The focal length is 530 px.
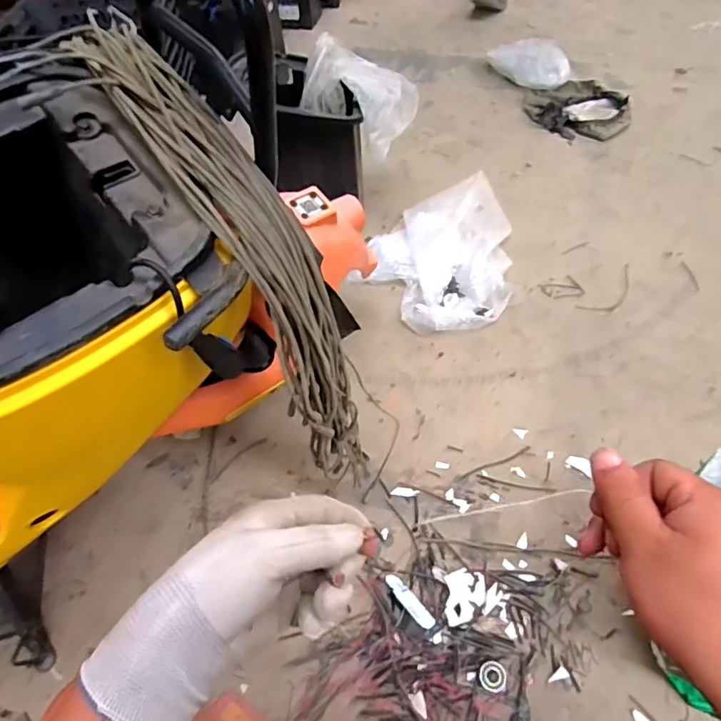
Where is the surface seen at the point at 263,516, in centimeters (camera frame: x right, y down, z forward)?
(-5.8, 9.3, 31.9)

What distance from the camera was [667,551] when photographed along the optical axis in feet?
0.876

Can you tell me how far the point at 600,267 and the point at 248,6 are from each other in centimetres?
103.9

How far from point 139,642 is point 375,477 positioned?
2.079ft

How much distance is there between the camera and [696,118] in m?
1.516

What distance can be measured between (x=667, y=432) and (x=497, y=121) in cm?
108.4

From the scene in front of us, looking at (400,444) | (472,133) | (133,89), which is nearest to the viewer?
(133,89)

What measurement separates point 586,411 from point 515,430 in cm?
13.4

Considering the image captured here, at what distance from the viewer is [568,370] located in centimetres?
101.4

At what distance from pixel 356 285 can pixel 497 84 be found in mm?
1022

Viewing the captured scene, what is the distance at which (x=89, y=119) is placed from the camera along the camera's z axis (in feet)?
1.561

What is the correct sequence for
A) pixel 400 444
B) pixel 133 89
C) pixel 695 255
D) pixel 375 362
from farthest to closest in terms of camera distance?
pixel 695 255 > pixel 375 362 > pixel 400 444 > pixel 133 89

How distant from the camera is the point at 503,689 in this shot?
0.699 meters

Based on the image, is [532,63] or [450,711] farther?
[532,63]

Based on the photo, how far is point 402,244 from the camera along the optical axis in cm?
121.4

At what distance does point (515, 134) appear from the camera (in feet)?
5.066

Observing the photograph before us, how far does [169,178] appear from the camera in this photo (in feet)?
1.472

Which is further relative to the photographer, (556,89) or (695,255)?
(556,89)

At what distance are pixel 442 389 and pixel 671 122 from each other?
1153mm

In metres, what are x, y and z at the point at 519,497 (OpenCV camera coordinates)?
(0.256, 0.222, 0.859)

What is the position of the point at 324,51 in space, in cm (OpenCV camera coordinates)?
(-7.6, -65.0, 111.8)

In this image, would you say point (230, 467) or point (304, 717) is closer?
point (304, 717)

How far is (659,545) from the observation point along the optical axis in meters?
0.270
